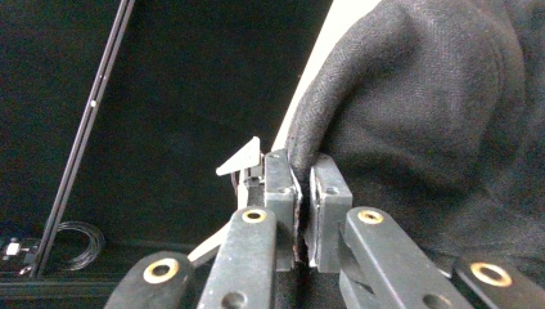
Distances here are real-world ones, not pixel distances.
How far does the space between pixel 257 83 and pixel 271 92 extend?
87 mm

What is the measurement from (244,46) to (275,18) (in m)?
0.189

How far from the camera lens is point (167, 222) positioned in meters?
1.449

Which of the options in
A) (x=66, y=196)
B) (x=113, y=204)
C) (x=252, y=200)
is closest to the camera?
(x=252, y=200)

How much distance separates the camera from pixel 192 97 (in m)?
1.243

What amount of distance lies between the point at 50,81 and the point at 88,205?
1.805ft

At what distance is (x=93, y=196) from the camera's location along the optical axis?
1.243 m

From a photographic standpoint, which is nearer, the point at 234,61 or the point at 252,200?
the point at 252,200

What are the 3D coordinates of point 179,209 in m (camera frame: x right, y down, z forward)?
(-0.480, 0.284, 1.444)

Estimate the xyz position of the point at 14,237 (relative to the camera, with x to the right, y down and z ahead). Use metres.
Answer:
(-1.078, 0.349, 1.164)

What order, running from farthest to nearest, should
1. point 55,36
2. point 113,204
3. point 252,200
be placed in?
point 113,204
point 55,36
point 252,200

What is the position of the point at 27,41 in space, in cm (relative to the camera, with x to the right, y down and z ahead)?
(-83.3, -38.3, 94.7)

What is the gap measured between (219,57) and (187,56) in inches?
5.35

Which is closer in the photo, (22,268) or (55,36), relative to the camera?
(55,36)

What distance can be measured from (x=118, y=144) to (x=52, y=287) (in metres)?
0.639

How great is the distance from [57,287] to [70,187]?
43.0 centimetres

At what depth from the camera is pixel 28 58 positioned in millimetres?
964

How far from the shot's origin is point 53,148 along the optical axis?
109.4cm

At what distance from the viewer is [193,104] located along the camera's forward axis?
125.8cm

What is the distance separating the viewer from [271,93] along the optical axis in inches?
54.27

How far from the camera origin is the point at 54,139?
108.4 cm

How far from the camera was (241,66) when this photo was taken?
1273 millimetres

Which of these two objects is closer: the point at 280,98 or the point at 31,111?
the point at 31,111
